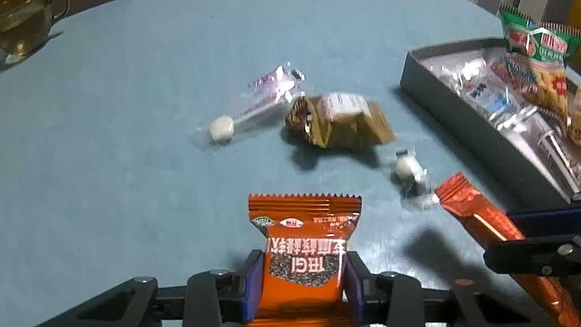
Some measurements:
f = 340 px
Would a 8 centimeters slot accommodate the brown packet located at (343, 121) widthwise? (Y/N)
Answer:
Y
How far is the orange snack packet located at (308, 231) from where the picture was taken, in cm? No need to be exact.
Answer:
Roughly 14 centimeters
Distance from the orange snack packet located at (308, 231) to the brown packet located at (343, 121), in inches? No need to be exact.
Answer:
Roughly 5 inches
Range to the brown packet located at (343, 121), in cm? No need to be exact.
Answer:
Roughly 24 centimeters
